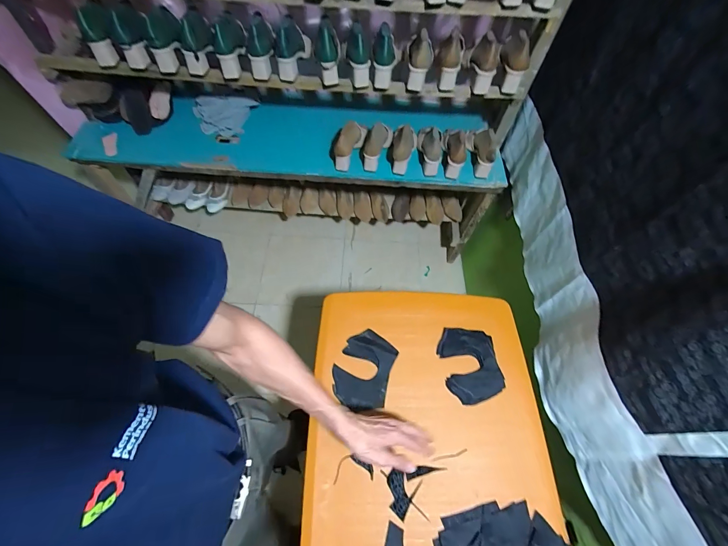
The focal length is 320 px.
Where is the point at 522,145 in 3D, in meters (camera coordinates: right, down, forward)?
(0.584, -0.469, 1.166)

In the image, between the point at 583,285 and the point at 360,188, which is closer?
the point at 583,285

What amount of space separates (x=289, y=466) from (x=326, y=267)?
2.908 feet

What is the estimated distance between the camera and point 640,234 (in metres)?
0.59

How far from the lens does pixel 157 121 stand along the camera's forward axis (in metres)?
1.22

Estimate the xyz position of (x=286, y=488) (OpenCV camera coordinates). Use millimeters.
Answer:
(-294, 819, 1201)

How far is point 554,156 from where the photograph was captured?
2.935 feet

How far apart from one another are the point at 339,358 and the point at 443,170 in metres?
0.77

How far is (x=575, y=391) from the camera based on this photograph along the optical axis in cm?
69.2

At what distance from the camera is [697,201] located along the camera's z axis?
1.576 ft

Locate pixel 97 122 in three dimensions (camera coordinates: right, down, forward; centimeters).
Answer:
(-98.7, -55.9, 117.2)

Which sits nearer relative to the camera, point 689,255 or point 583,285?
point 689,255

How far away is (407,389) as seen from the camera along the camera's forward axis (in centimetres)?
70.7

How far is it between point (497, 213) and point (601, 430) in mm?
906

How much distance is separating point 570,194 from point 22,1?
5.321ft

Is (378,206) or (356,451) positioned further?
(378,206)

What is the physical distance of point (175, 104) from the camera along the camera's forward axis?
122.9 centimetres

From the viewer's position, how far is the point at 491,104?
4.563 feet

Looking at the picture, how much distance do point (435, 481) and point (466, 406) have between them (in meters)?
0.16

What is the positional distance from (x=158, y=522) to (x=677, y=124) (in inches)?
35.27

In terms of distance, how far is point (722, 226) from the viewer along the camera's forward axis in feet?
1.46

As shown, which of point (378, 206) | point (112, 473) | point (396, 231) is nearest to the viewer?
point (112, 473)

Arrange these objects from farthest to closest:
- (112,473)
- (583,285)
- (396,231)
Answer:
1. (396,231)
2. (583,285)
3. (112,473)
